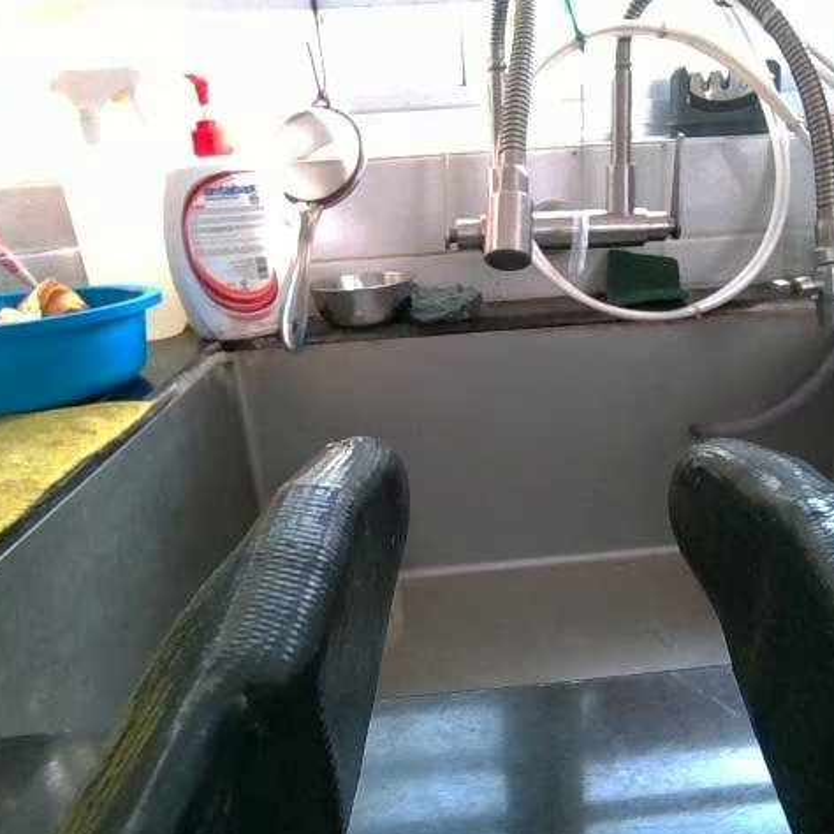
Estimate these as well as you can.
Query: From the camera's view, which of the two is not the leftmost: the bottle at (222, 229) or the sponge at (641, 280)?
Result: the sponge
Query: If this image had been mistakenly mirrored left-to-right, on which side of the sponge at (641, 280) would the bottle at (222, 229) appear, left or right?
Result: right
